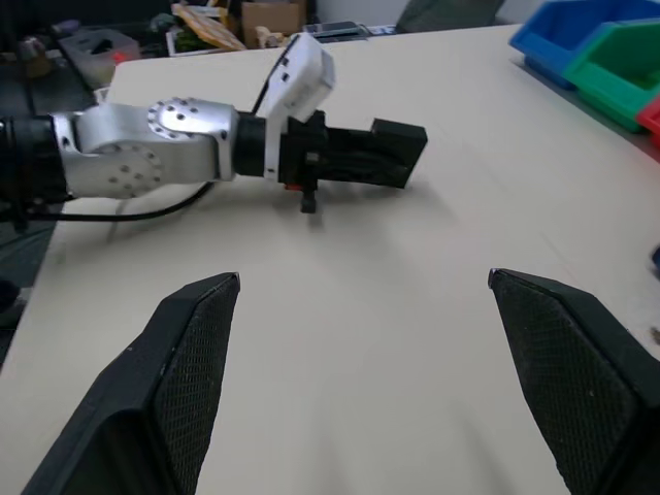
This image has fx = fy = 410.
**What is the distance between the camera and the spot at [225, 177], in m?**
Roughly 0.331 m.

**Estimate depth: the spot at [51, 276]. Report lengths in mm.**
Roughly 297 mm.

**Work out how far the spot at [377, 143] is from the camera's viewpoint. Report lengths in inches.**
Roughly 13.0 in.

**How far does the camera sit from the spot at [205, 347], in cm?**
Roughly 7.7 cm.

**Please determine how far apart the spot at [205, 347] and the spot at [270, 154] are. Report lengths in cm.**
Roughly 25.3 cm.

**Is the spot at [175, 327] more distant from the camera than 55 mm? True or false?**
True.

